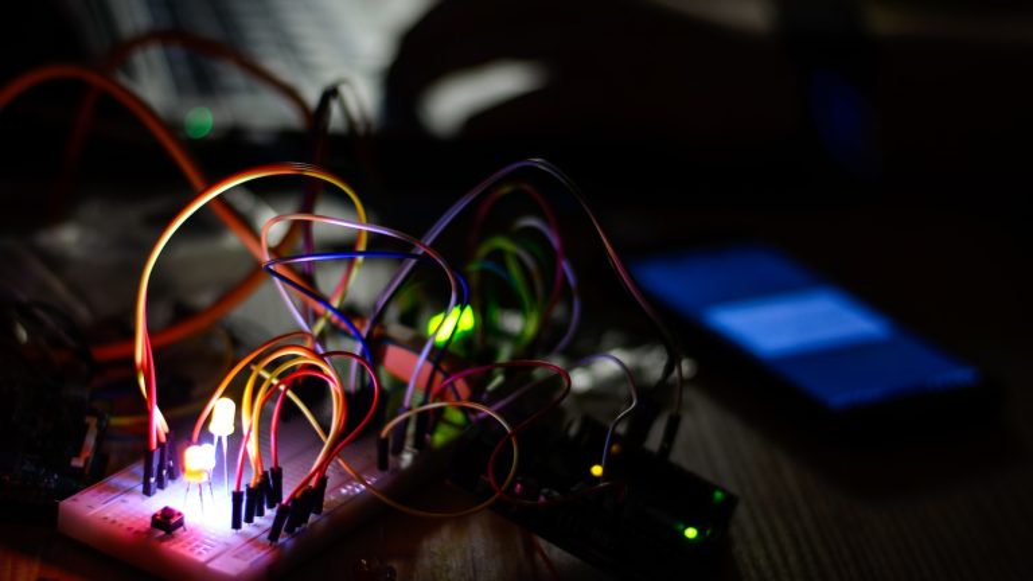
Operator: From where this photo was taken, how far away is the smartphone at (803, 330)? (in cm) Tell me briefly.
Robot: The smartphone at (803, 330) appears at a camera distance of 48.9 centimetres.
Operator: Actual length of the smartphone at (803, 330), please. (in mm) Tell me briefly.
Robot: In real life, the smartphone at (803, 330) is about 135 millimetres long.
